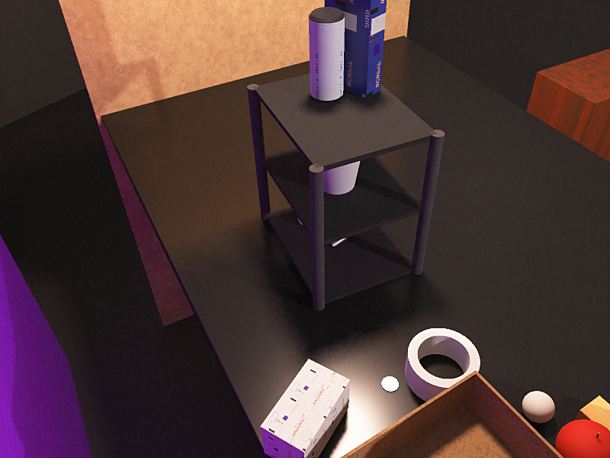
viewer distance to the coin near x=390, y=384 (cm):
83.7
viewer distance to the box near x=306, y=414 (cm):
72.7
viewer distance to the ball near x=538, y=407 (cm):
76.2
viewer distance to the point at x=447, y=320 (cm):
92.4
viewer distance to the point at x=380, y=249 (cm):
104.0
